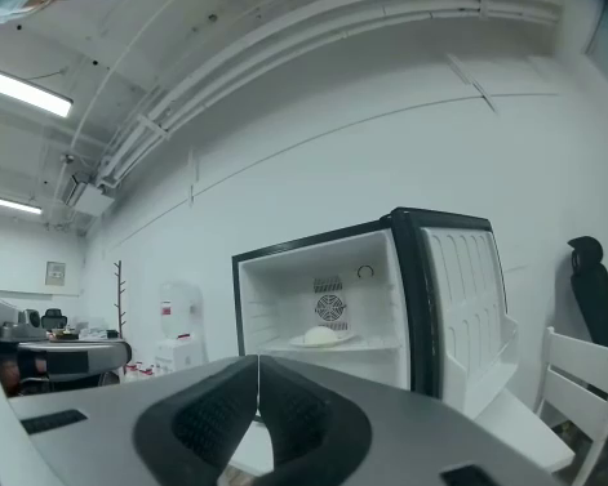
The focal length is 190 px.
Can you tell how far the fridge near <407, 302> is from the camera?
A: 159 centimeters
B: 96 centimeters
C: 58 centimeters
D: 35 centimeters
D

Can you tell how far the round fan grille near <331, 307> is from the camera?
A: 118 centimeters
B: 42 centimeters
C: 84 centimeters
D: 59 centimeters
D

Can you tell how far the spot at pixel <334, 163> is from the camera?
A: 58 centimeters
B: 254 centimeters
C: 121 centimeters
C

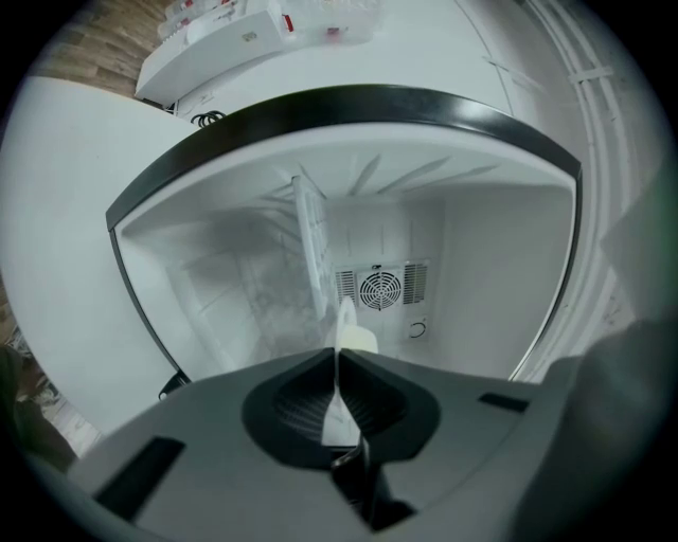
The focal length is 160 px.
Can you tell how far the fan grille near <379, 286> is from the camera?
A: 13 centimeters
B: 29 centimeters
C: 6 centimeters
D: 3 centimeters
B

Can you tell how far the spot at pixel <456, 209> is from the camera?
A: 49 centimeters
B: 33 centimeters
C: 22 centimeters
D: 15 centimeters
C

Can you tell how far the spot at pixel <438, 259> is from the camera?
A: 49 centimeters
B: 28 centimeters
B

